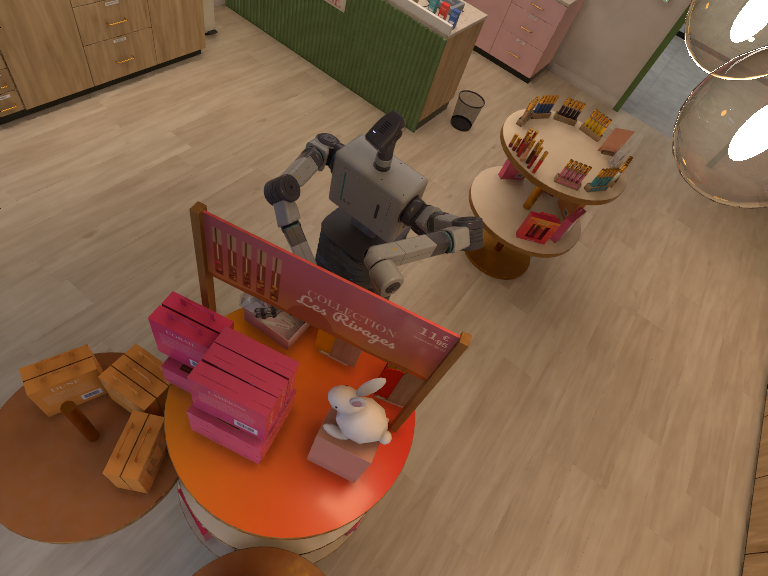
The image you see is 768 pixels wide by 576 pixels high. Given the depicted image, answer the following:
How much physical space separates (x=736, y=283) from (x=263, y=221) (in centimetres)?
416.7

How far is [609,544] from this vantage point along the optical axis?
2.569m

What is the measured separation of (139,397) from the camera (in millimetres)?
1544

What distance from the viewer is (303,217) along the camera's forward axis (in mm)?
3366

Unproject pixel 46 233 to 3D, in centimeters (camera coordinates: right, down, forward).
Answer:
(-204.3, -33.0, 279.5)

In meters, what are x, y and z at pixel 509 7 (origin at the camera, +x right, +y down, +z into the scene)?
(1.334, -2.982, 4.909)

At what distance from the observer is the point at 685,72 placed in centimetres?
668.8

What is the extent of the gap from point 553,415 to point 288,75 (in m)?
3.671

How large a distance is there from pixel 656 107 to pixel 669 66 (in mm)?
1441

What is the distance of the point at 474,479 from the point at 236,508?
5.294ft

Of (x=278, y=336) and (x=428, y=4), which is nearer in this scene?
(x=278, y=336)

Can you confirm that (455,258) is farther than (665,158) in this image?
No

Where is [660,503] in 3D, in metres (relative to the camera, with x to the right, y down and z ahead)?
(1.666, 1.299, 2.783)

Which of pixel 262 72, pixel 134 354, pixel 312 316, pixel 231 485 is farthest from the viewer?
pixel 262 72

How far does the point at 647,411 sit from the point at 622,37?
411.5 centimetres

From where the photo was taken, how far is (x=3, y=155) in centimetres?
303.4

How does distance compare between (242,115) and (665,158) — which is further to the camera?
(665,158)

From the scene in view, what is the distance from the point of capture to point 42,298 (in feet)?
8.424

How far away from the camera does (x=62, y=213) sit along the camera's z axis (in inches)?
114.12

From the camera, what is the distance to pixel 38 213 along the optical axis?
2.858 m

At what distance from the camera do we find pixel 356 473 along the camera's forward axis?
1.382 metres

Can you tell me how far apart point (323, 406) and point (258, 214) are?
205.1 cm

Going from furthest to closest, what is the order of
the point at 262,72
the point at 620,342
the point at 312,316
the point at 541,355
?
the point at 262,72 → the point at 620,342 → the point at 541,355 → the point at 312,316
